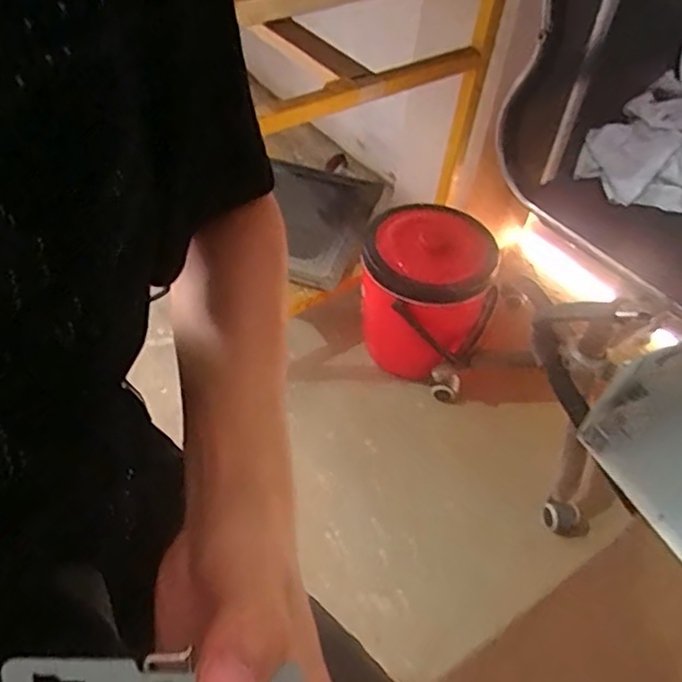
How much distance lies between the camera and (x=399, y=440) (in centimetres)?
119.9

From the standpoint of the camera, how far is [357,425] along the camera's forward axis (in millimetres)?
1215

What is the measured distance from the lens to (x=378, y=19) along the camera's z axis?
116.8cm

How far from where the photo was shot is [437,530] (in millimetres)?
1083

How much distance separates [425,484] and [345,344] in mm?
338

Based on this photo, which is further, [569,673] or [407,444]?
[407,444]

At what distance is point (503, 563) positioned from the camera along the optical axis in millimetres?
1042

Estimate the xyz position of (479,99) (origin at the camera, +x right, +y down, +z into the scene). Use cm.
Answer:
(23.7, -41.3, 110.4)

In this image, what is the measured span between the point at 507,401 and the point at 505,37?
0.632m

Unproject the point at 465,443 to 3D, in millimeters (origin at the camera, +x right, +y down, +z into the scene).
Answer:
(230, 190, 1196)

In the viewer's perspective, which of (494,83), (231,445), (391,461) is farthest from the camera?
(391,461)

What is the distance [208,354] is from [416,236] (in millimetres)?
878

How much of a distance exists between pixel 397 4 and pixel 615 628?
3.608 ft

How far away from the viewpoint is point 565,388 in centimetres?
93.0

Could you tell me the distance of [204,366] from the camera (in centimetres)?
33.4

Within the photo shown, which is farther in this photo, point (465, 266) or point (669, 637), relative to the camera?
point (465, 266)

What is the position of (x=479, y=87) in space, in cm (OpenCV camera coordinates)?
(23.6, -43.2, 110.1)

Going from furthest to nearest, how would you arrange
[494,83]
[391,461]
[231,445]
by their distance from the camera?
1. [391,461]
2. [494,83]
3. [231,445]

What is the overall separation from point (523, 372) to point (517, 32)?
1.849 ft

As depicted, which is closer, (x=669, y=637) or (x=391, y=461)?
(x=669, y=637)

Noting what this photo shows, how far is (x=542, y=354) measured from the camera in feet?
3.097

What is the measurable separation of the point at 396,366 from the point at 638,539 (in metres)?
0.955

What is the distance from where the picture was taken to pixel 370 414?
1.240 metres
